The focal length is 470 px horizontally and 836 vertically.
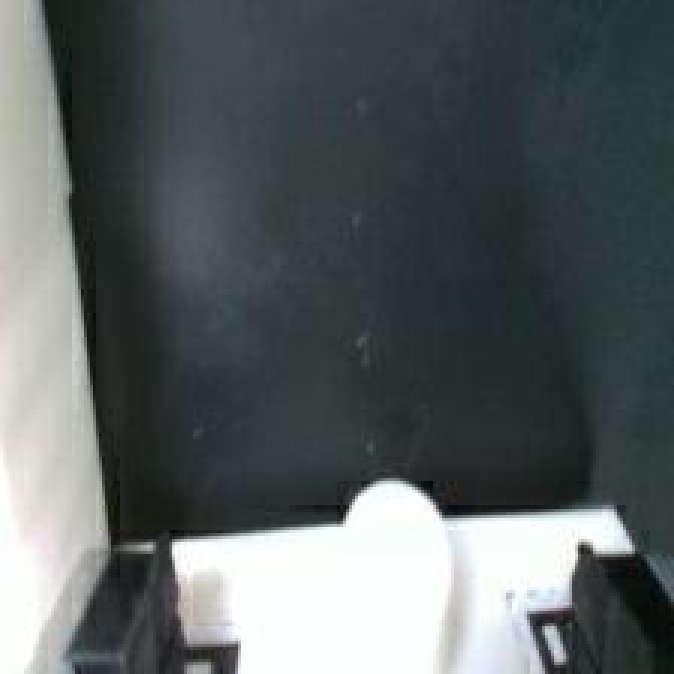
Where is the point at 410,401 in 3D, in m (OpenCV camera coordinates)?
(0.015, 0.009, 0.103)

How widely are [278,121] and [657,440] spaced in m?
0.095

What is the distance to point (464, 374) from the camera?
4.02 inches

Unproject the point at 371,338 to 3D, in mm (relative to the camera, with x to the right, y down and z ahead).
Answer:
(6, 1, 98)

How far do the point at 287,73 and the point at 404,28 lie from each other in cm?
2.1

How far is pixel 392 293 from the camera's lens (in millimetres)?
96

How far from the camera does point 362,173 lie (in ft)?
0.294

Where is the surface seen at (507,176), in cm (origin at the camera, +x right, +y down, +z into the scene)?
(3.2, -1.7, 9.2)

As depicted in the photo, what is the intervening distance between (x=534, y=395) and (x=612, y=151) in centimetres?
3.2

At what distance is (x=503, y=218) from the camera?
9.4 centimetres

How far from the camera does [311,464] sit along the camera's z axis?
0.104 meters

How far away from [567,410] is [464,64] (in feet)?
0.166

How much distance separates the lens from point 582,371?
10.4cm

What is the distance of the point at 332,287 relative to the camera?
9.5cm

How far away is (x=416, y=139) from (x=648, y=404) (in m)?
0.066

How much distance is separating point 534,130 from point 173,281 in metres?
0.071

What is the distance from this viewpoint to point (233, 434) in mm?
101

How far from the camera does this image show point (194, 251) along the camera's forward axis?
0.091 metres
